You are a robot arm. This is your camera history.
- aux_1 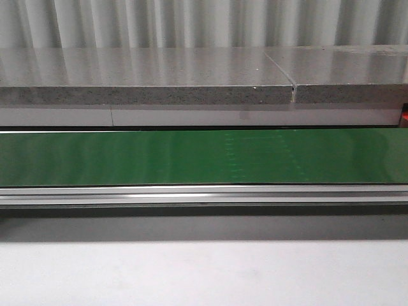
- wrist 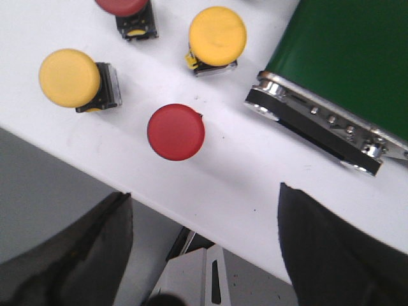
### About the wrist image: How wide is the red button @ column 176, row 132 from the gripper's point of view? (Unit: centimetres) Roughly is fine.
4 cm

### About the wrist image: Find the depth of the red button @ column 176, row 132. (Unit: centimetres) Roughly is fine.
21 cm

